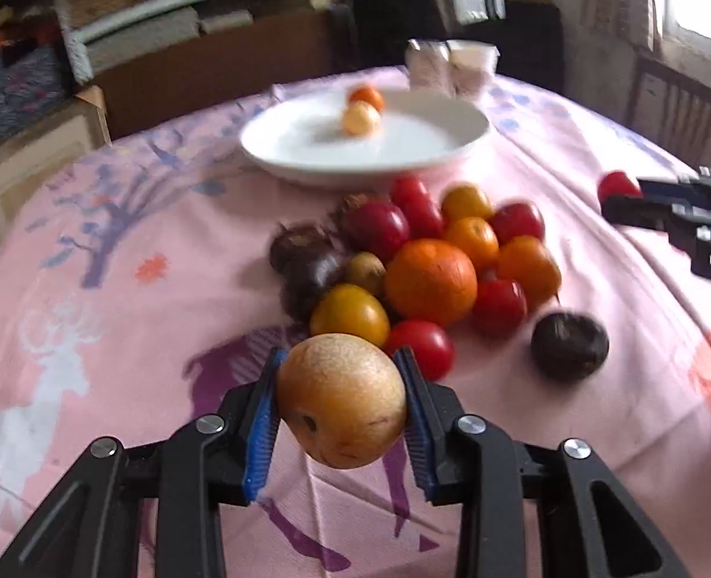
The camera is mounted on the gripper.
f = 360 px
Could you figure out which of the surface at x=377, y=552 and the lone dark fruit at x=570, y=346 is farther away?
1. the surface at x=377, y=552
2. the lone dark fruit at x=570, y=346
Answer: 2
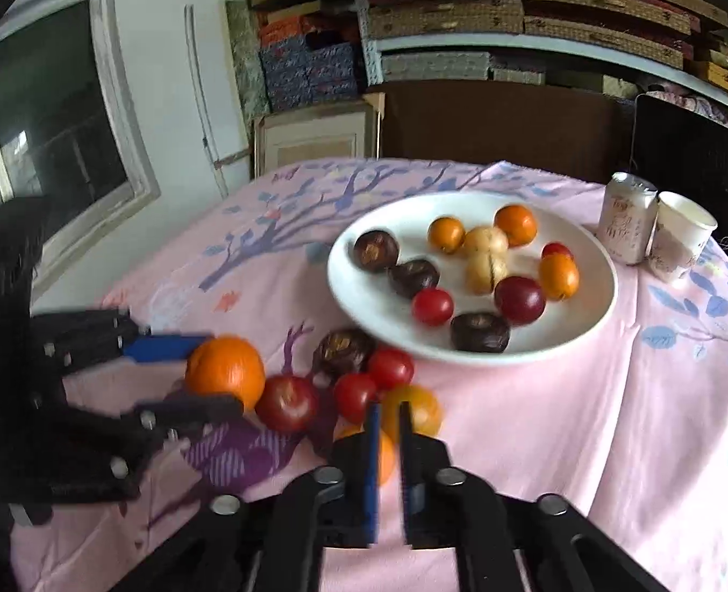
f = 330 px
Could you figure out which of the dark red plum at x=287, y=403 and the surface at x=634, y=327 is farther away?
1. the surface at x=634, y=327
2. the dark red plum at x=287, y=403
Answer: 1
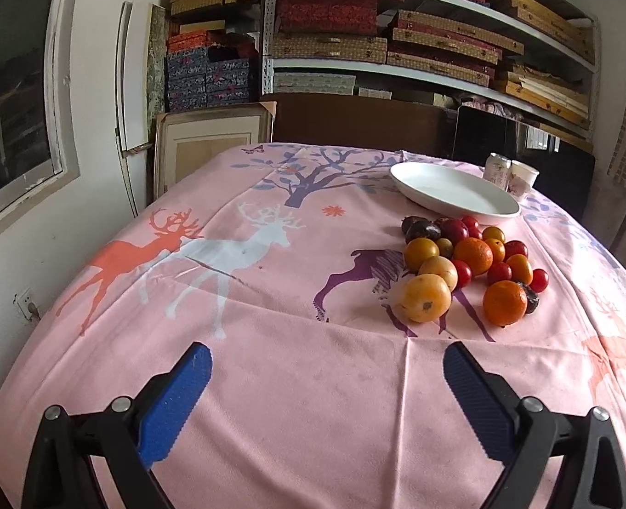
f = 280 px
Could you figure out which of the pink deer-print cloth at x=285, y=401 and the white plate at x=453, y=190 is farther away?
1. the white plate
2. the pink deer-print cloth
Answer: 1
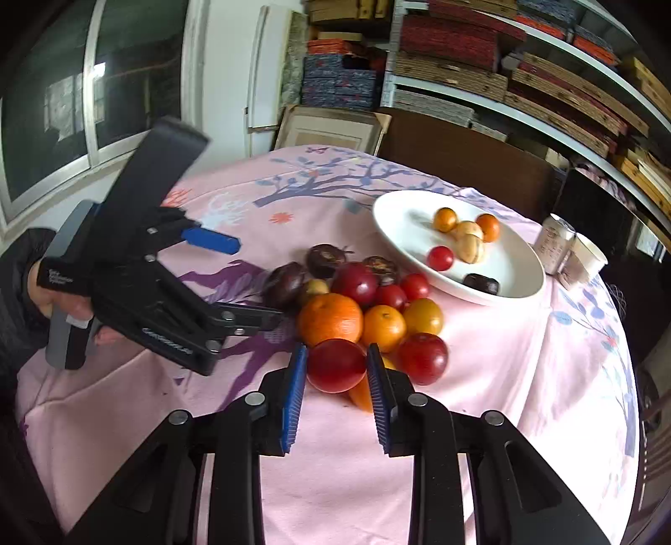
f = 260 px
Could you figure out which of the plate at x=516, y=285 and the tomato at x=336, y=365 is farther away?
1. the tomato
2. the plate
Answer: 2
